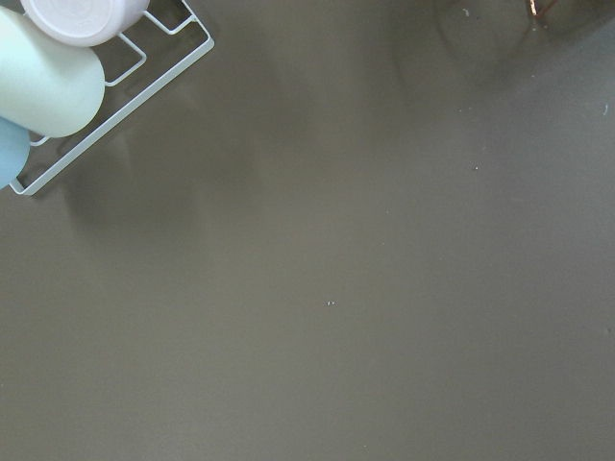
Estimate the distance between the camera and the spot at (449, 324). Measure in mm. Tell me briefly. 391 mm from the camera.
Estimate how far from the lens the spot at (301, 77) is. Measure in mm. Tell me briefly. Roughly 399 mm.
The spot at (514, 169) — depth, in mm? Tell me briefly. The camera is 386 mm from the spot at (514, 169).
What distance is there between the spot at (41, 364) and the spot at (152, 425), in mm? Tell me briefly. Close to 121 mm.
